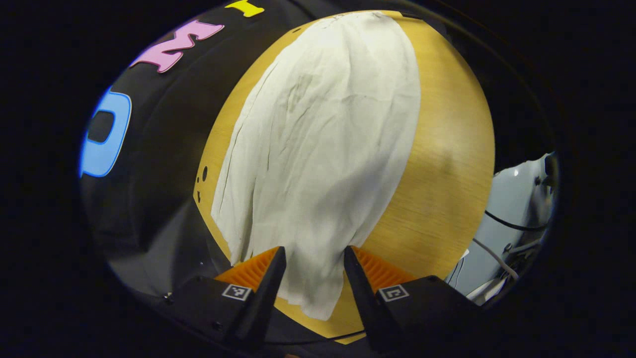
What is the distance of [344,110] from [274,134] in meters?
0.118

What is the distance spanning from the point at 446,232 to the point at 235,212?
0.322 meters

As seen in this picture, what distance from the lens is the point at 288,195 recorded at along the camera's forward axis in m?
0.198

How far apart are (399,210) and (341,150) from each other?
0.091 m

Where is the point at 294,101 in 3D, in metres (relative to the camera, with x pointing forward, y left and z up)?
(0.218, 0.036, 0.142)

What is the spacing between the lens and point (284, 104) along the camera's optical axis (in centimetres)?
22.7

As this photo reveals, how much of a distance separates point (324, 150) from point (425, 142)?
0.363ft

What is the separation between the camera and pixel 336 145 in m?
0.170

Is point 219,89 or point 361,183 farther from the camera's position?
point 219,89

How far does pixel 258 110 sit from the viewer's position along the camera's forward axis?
286 millimetres

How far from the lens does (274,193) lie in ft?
0.686

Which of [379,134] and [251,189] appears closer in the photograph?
[379,134]

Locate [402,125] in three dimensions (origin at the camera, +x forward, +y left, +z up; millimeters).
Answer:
(138, -87, 66)

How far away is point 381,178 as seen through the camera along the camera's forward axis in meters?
0.146

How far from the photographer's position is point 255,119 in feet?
0.934

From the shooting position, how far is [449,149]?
0.366 feet

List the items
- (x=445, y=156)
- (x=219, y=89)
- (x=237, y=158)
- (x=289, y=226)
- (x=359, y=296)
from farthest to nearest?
(x=219, y=89), (x=237, y=158), (x=289, y=226), (x=445, y=156), (x=359, y=296)

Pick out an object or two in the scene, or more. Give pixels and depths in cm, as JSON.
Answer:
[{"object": "bench", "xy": [447, 174], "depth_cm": 11.3}]
